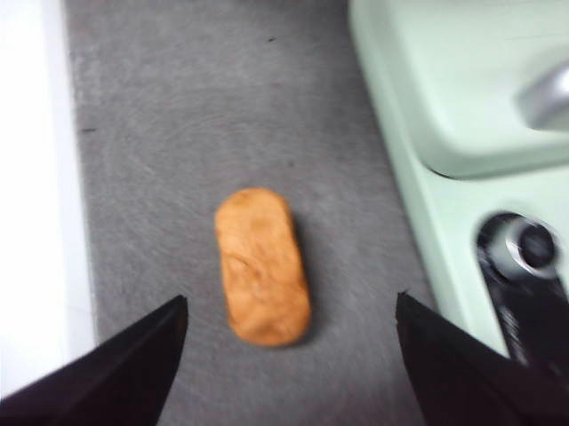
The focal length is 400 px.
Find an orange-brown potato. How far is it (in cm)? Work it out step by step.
Pixel: (263, 264)
Edges: (250, 188), (274, 346)
Span in pixels = sqrt((274 - 250)^2 + (346 - 188)^2) = 160 px
Actual span ≈ 9.5 cm
Depth = focal length * actual span / span in pixels = 400 * 9.5 / 160 = 23.8 cm
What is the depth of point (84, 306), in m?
0.25
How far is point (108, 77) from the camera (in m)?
0.30
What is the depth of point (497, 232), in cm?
23.2
